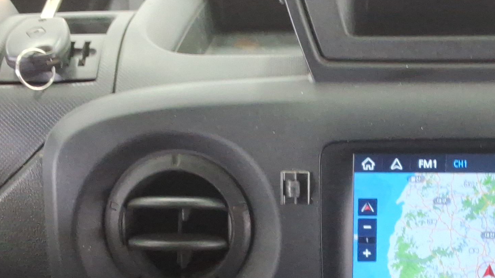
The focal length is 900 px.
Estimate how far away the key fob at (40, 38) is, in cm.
58.0
